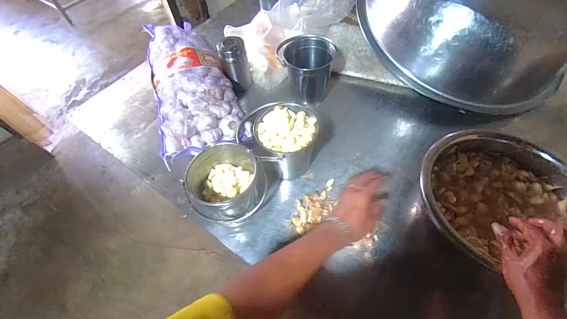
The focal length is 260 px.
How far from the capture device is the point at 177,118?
589 mm

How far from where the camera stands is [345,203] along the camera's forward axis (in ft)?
1.512

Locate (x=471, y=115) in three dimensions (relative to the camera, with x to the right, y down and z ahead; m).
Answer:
(0.516, -0.120, 0.711)

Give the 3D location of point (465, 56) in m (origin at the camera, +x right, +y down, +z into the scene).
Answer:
(0.427, -0.242, 0.607)

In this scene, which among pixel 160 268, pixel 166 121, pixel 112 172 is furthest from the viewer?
pixel 112 172

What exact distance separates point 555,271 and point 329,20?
2.817 feet

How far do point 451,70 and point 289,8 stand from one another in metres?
0.545

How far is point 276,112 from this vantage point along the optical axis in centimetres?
55.5

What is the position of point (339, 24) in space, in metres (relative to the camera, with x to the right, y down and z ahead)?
(0.196, -0.467, 0.895)

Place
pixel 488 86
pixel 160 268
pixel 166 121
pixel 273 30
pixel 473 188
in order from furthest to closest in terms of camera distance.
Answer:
pixel 160 268 > pixel 273 30 > pixel 488 86 > pixel 166 121 > pixel 473 188

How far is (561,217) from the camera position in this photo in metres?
0.476

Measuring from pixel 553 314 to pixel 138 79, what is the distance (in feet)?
3.607

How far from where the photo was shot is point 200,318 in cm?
25.4

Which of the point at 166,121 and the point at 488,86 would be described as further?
the point at 488,86

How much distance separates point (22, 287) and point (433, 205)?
65.64 inches

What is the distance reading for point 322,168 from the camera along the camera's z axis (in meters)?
0.635

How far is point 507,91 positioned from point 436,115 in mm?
185

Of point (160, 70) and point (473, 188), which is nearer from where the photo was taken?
point (473, 188)

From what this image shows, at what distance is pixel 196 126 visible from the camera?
59.5 cm

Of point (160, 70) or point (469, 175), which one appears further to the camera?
point (160, 70)

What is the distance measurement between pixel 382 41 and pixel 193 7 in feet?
5.593

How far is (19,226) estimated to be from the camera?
4.558 ft

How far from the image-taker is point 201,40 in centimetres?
78.5
